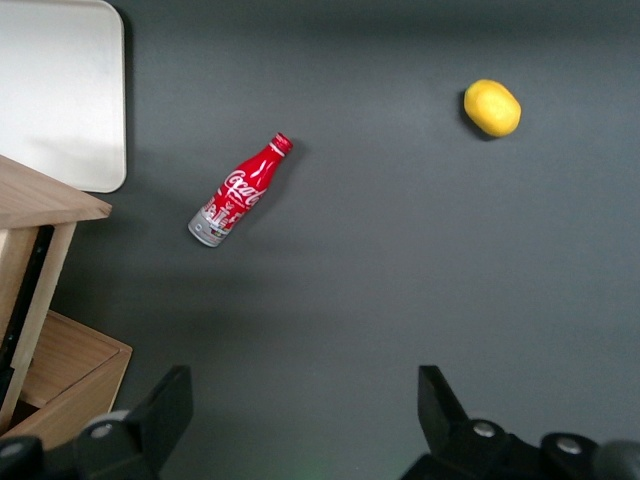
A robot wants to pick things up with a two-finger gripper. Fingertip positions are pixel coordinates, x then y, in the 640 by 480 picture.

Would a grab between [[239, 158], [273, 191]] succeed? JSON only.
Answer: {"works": true}

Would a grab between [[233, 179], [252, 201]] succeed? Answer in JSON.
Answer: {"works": false, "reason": "too_narrow"}

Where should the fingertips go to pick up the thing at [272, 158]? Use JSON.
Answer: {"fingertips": [[225, 172], [262, 207]]}

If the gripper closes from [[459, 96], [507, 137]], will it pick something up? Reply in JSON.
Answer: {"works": true}

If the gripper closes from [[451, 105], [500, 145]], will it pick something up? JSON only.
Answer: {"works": false, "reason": "slips"}

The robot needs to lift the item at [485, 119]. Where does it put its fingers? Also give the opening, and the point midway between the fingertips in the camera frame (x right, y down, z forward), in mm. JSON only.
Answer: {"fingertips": [[469, 130], [509, 88]], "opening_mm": 75, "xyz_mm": [229, -182, 532]}

